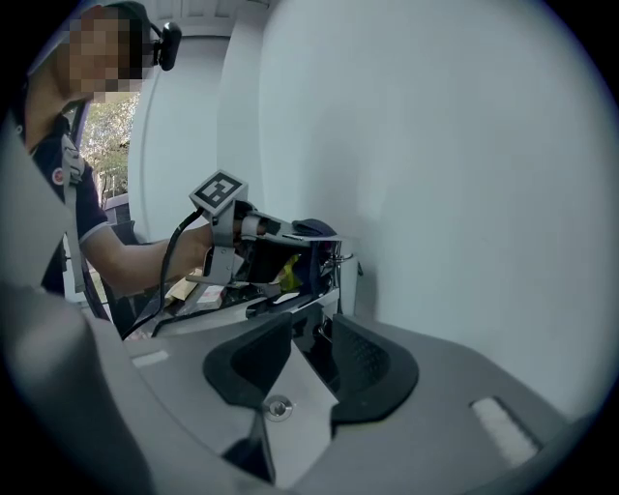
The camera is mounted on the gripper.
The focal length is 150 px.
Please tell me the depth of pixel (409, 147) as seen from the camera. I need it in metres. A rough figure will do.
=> about 0.14m
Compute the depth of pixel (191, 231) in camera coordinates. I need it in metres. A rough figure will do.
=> about 0.18m
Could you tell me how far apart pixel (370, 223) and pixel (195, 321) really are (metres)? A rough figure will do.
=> about 0.43m
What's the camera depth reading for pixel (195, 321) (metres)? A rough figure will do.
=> about 0.27m
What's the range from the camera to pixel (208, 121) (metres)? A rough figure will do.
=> about 0.63m
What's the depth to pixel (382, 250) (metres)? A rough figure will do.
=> about 0.21m
